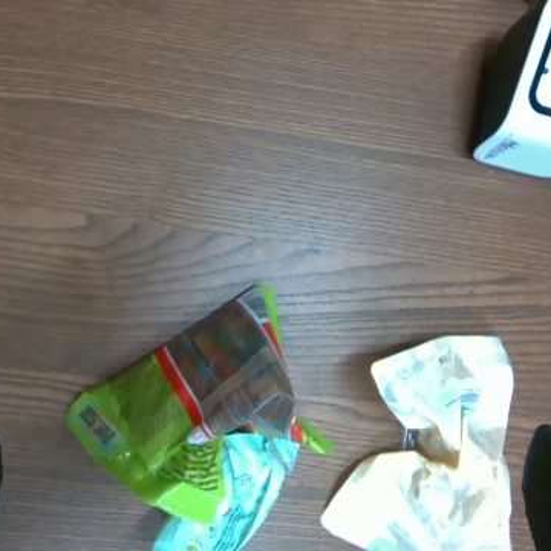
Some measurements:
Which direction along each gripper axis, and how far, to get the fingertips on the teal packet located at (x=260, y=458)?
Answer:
0.2 inches right, 7.5 inches down, 7.2 inches forward
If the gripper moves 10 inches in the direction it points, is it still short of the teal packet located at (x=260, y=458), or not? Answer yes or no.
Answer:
no
